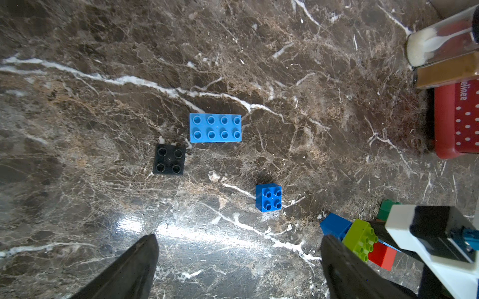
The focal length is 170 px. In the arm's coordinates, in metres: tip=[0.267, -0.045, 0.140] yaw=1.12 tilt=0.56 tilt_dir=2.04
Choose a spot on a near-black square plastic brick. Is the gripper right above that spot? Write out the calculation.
Near-black square plastic brick: pixel (168, 164)
Spot straight below the gripper: (201, 187)
Error right in the image ~ -0.039 m
Error up in the image ~ 0.031 m
Image right, in the arm's axes = (cos(yaw), sin(yaw)) = (cos(1.12), sin(1.12)) = (0.436, 0.900)
Image up, in the arm's axes = (-sin(yaw), cos(yaw)) = (-0.900, 0.436)
Move = error right * image right + error up * image up = -0.039 * (0.436, 0.900) + 0.031 * (-0.900, 0.436) = (-0.045, -0.022) m
Target = tip + move = (0.267, -0.045) + (-0.045, -0.022) = (0.222, -0.067) m
Length of the move = sqrt((-0.045)**2 + (-0.022)**2) = 0.050 m
Lined up (within 0.02 m)? 0.050 >= 0.02, so no
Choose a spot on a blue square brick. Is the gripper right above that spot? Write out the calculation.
Blue square brick: pixel (335, 225)
Spot straight below the gripper: (201, 187)
Error right in the image ~ 0.214 m
Error up in the image ~ -0.074 m
Image right, in the arm's axes = (cos(yaw), sin(yaw)) = (cos(1.12), sin(1.12)) = (0.436, 0.900)
Image up, in the arm's axes = (-sin(yaw), cos(yaw)) = (-0.900, 0.436)
Move = error right * image right + error up * image up = 0.214 * (0.436, 0.900) + (-0.074) * (-0.900, 0.436) = (0.160, 0.160) m
Target = tip + move = (0.267, -0.045) + (0.160, 0.160) = (0.427, 0.115) m
Length of the move = sqrt(0.160**2 + 0.160**2) = 0.226 m
Lined up (within 0.02 m)? 0.226 >= 0.02, so no
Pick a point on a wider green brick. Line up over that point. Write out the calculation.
Wider green brick: pixel (360, 240)
Spot straight below the gripper: (201, 187)
Error right in the image ~ 0.214 m
Error up in the image ~ -0.077 m
Image right, in the arm's axes = (cos(yaw), sin(yaw)) = (cos(1.12), sin(1.12)) = (0.436, 0.900)
Image up, in the arm's axes = (-sin(yaw), cos(yaw)) = (-0.900, 0.436)
Move = error right * image right + error up * image up = 0.214 * (0.436, 0.900) + (-0.077) * (-0.900, 0.436) = (0.163, 0.159) m
Target = tip + move = (0.267, -0.045) + (0.163, 0.159) = (0.430, 0.114) m
Length of the move = sqrt(0.163**2 + 0.159**2) = 0.228 m
Lined up before moving (within 0.02 m)? 0.228 >= 0.02, so no
